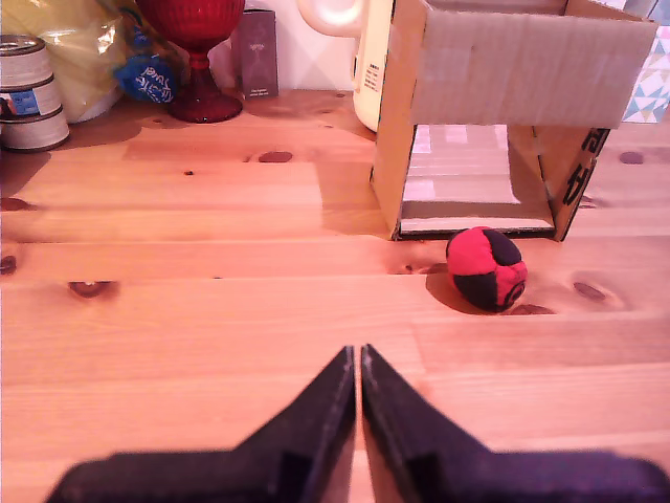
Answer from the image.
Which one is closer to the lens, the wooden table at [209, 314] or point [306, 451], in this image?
point [306, 451]
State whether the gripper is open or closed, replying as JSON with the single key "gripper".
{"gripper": "closed"}
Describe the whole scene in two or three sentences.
A gripper with dark fingers points out over a light wooden surface with visible knots. A red and black ball sits in front of an open cardboard structure on the right. Along the back are a red glass goblet, a dark upright box, a ribbed can, a cream-colored container and some yellowish plastic.
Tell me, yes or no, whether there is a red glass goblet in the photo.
Yes, there is a red glass goblet near the back.
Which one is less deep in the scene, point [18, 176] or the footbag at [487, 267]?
the footbag at [487, 267]
